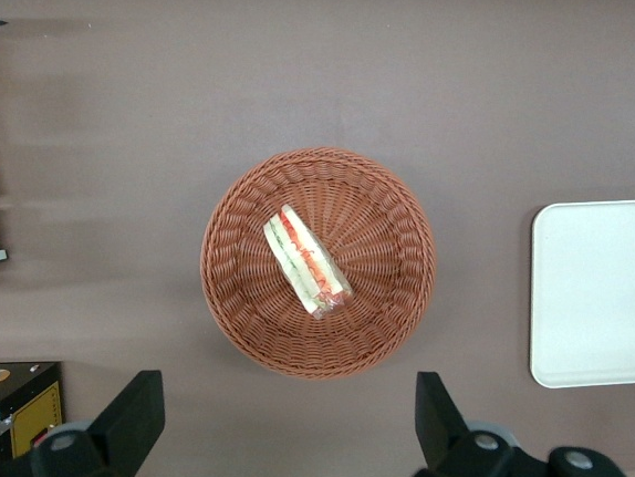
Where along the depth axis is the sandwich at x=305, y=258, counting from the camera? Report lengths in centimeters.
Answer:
about 49.6cm
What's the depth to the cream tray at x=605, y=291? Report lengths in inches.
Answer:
about 23.6in
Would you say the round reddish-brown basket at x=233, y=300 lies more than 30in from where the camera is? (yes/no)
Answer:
no
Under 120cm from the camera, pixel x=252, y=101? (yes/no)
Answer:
yes
